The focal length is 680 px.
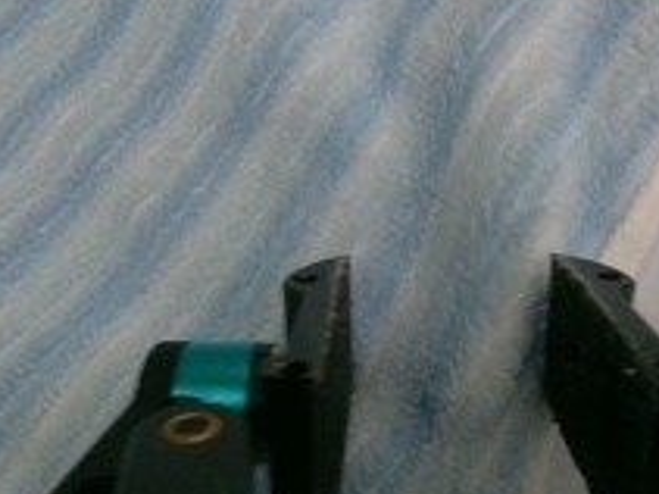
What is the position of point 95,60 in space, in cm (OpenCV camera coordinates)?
(-4.6, -3.7, 14.2)

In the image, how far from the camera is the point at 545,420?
0.10 m

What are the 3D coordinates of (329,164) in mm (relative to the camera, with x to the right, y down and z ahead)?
(0, -15, 127)

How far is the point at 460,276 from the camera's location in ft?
0.35

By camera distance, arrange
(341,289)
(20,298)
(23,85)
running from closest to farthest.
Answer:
(341,289) < (20,298) < (23,85)

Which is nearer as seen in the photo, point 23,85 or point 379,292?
point 379,292

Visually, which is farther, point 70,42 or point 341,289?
point 70,42

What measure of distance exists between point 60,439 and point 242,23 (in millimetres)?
89

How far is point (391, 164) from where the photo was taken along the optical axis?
0.13 metres

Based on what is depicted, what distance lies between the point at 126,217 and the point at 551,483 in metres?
0.09

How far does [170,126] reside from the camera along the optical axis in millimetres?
133

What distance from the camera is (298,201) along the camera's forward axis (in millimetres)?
124

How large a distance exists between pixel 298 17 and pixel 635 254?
8.2cm

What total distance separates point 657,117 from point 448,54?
0.138 feet

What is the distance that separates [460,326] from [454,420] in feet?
0.05

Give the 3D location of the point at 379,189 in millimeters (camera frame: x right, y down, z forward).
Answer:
(9, -10, 124)

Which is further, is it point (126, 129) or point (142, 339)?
point (126, 129)

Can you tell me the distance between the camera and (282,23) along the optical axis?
5.63 inches

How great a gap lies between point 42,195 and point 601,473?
0.346ft

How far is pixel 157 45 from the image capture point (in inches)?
5.62

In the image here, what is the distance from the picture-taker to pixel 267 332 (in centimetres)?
9.8

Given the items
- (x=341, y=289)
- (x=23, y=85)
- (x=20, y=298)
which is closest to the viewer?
(x=341, y=289)

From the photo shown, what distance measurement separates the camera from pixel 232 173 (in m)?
0.13
